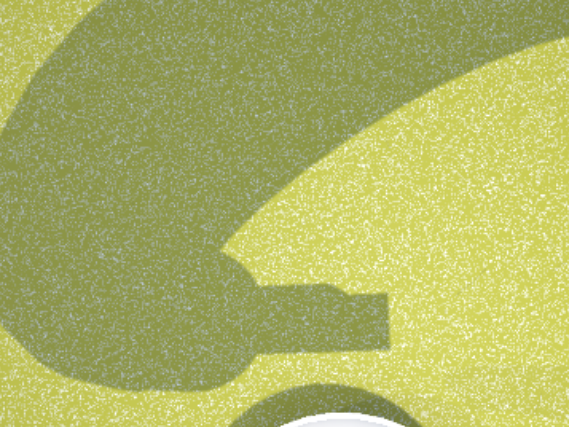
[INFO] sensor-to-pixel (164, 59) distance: 30 centimetres
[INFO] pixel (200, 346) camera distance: 27 centimetres
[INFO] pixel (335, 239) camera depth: 27 centimetres
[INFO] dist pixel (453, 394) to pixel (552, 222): 13 centimetres
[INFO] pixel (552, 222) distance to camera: 26 centimetres
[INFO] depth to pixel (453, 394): 25 centimetres
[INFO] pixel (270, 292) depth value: 27 centimetres
